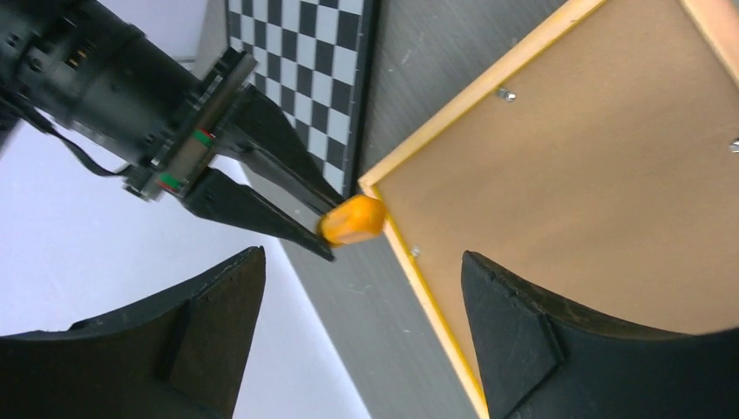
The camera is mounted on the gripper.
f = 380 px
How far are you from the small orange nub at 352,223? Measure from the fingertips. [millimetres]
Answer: 14
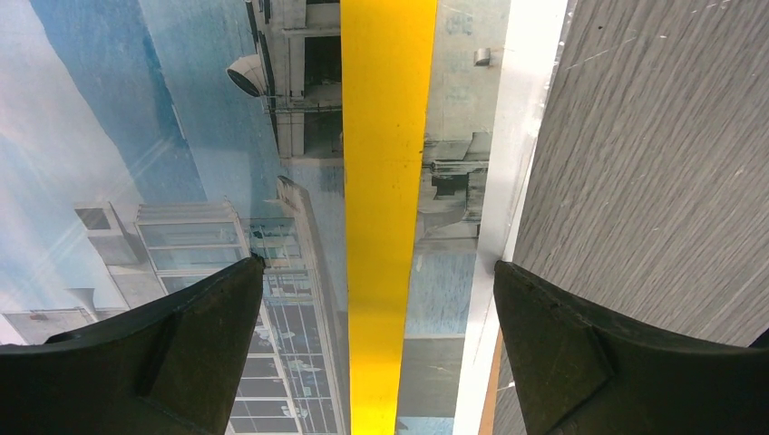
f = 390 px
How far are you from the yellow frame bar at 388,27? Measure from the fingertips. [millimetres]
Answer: 89
